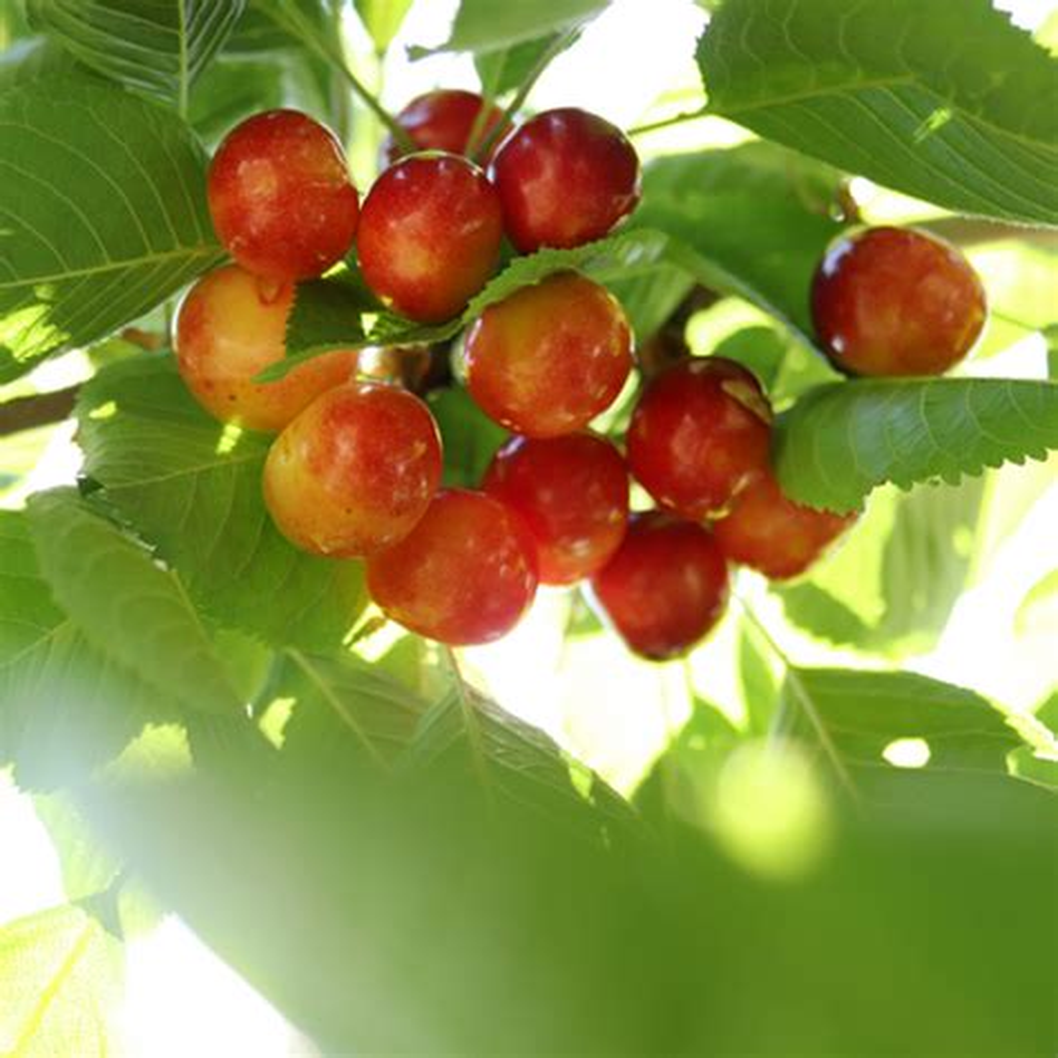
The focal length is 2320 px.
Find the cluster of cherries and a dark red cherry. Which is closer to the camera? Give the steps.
Cluster of cherries: at (518, 373), depth ~ 28.0 cm
Dark red cherry: at (896, 304), depth ~ 31.4 cm
Comparison: 28.0 < 31.4
Closer to the camera: cluster of cherries
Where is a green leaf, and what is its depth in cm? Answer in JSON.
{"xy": [376, 324], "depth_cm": 27.7}
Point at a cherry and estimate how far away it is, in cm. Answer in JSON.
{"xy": [244, 349], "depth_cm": 28.1}
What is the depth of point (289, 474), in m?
0.276
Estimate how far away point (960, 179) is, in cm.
27.9
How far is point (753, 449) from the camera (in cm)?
31.5
